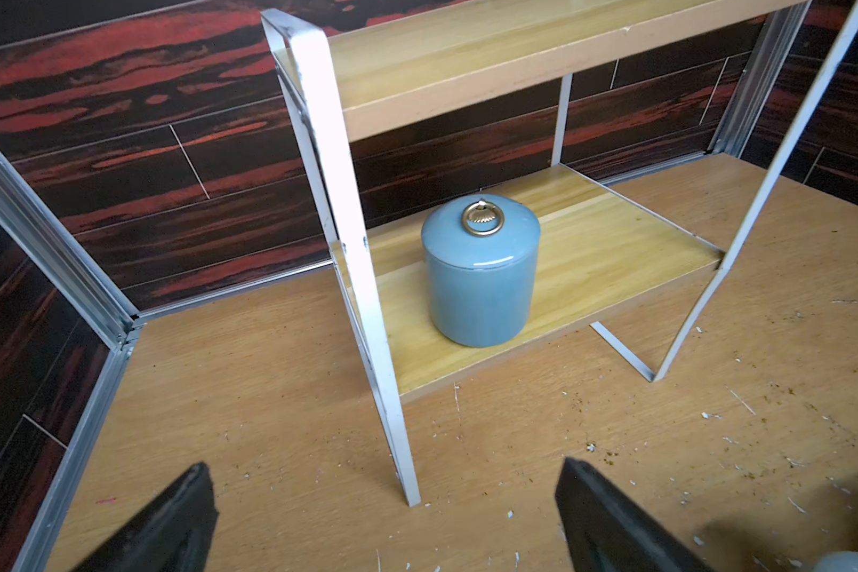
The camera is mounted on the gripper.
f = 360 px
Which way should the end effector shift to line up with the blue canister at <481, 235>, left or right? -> Right
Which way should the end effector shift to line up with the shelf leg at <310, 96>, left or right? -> Left
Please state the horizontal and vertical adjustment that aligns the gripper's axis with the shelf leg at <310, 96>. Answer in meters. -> 0.024 m left and 0.084 m up
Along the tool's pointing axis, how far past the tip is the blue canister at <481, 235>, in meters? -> 0.135 m
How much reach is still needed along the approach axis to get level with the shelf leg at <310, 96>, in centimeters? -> 7.1 cm
